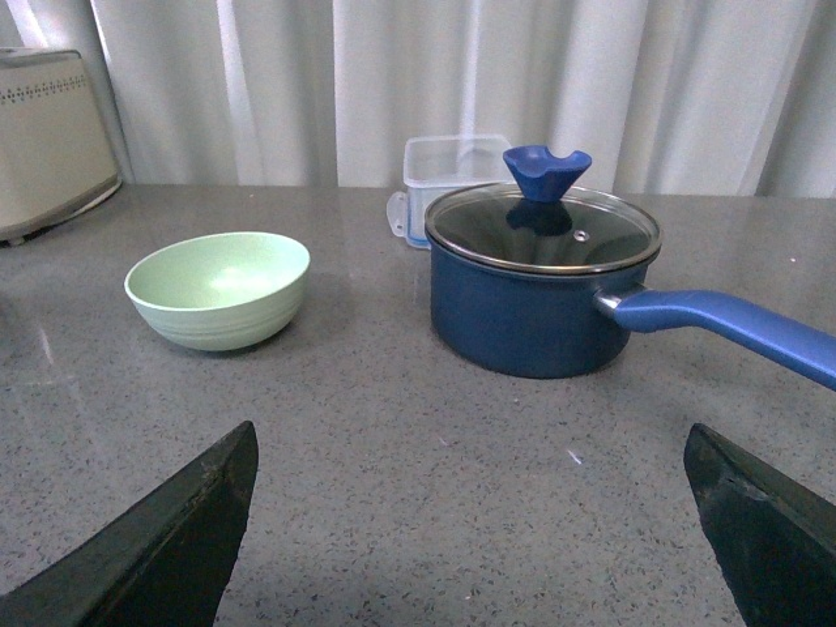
Camera view: the green bowl at pixel (225, 290) left or right of the gripper?
Answer:
Left.
How much reach is still needed along the approach axis to get level with the green bowl at pixel (225, 290)?
Answer:
32.2 centimeters.
